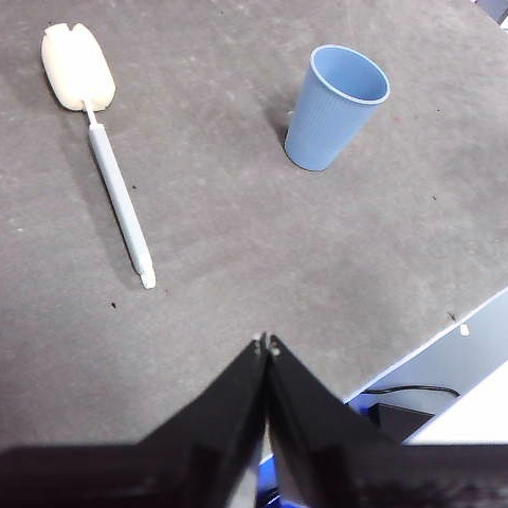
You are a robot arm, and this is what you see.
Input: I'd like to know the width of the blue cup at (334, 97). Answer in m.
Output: 0.070
